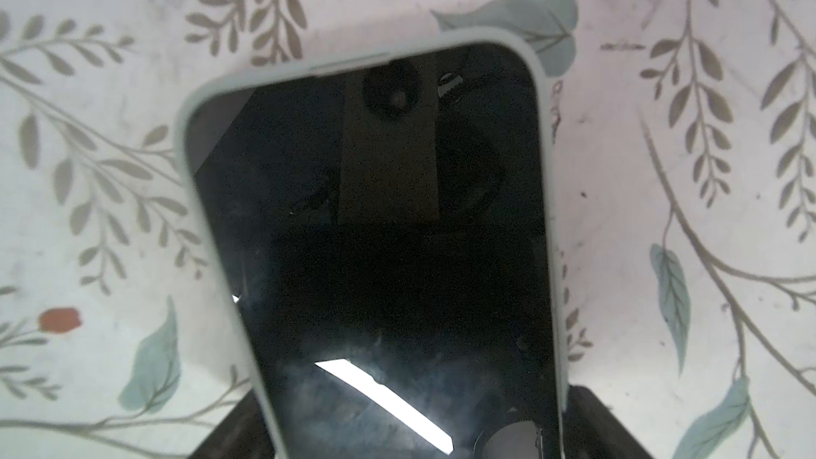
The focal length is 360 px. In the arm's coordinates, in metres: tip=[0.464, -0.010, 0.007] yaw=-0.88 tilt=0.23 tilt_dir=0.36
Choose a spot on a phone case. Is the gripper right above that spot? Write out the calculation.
Phone case: pixel (483, 34)
Going straight down, the gripper lands at: (424, 405)
Error right in the image ~ 0.012 m
Error up in the image ~ 0.086 m
Image right, in the arm's axes = (cos(yaw), sin(yaw)) = (cos(-0.88), sin(-0.88)) = (0.637, -0.771)
Image up, in the arm's axes = (-sin(yaw), cos(yaw)) = (0.771, 0.637)
Move = error right * image right + error up * image up = 0.012 * (0.637, -0.771) + 0.086 * (0.771, 0.637) = (0.074, 0.046) m
Target = tip + move = (0.464, -0.010) + (0.074, 0.046) = (0.538, 0.036) m
Length of the move = sqrt(0.074**2 + 0.046**2) = 0.087 m
Lined up (within 0.02 m)? 0.087 >= 0.02, so no
